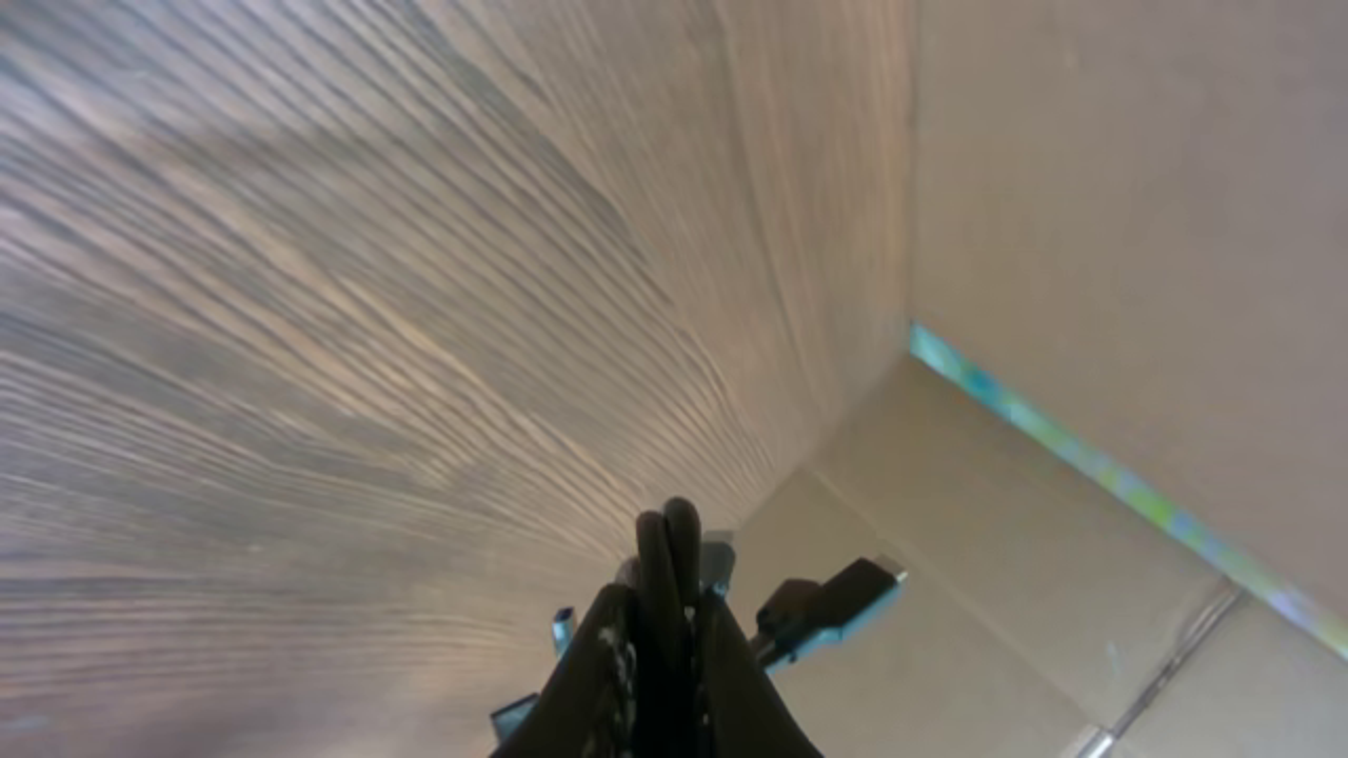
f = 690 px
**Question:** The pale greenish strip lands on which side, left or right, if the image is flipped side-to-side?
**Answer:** Left

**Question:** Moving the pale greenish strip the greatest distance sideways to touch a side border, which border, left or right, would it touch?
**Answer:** Left

